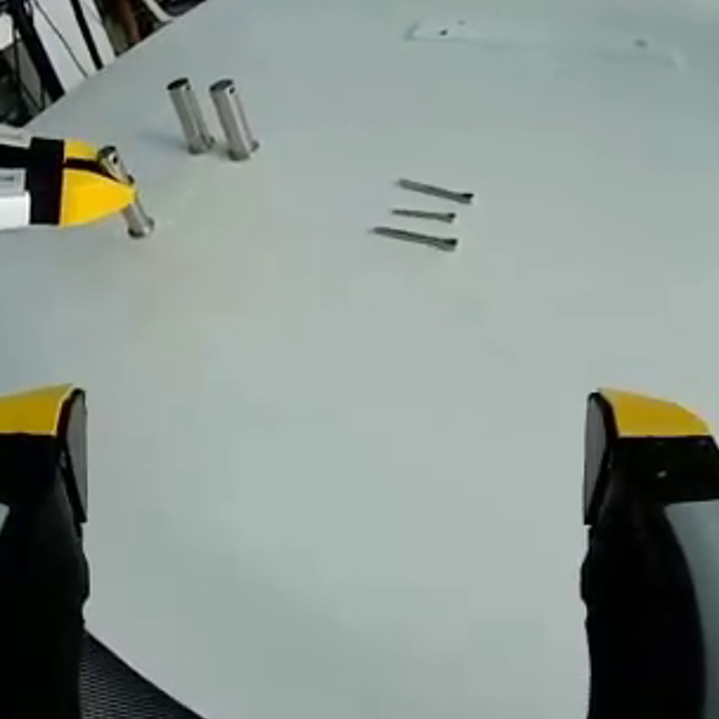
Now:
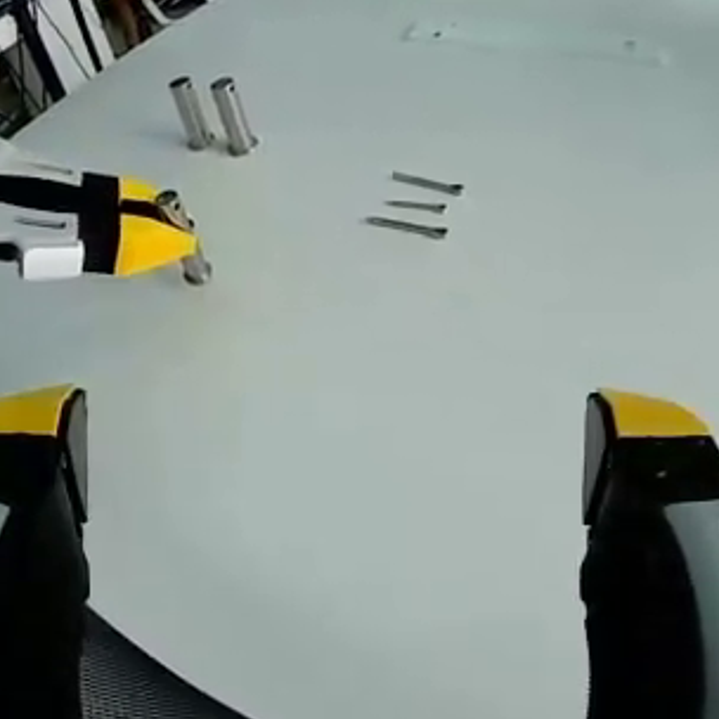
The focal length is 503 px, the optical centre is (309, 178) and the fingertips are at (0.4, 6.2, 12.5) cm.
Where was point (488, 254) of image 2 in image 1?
[495, 258]
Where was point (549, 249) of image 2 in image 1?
[562, 257]
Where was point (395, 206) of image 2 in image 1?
[402, 215]
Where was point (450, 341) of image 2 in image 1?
[460, 356]
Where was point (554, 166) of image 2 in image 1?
[565, 170]
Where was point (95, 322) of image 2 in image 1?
[90, 318]
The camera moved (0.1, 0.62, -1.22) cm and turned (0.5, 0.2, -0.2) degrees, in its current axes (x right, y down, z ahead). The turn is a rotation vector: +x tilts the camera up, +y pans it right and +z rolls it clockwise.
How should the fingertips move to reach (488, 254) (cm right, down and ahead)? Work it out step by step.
In image 1: (495, 258)
Lens distortion: too large to triangulate
Estimated depth ~ 27.5 cm
Right of the camera ~ 10.3 cm
Down from the camera ~ 4.4 cm
From the fingertips = (right, down, depth) - fingertips = (10.3, 4.4, 27.5) - (0.4, 6.2, 12.5) = (9.9, -1.8, 15.0) cm
Between the fingers? no
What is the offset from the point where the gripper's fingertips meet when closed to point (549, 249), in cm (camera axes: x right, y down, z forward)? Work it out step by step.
In image 1: (562, 257)
Lens distortion: too large to triangulate
Estimated depth ~ 26.6 cm
Right of the camera ~ 13.9 cm
Down from the camera ~ 4.1 cm
From the fingertips = (right, down, depth) - fingertips = (13.9, 4.1, 26.6) - (0.4, 6.2, 12.5) = (13.5, -2.1, 14.1) cm
Between the fingers? no
